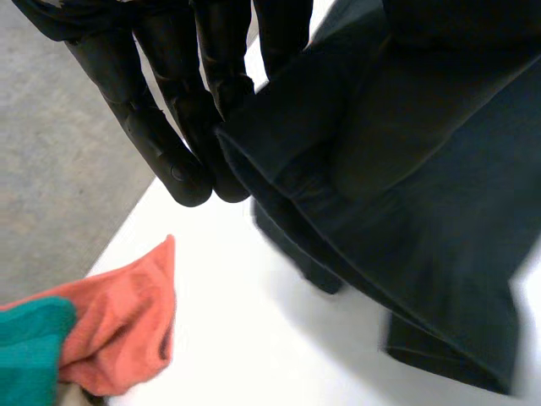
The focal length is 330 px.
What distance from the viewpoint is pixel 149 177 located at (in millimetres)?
802

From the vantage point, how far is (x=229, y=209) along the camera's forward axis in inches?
18.79

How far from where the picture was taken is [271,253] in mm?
381

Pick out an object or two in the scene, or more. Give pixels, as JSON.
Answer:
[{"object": "cloth", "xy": [422, 236]}]
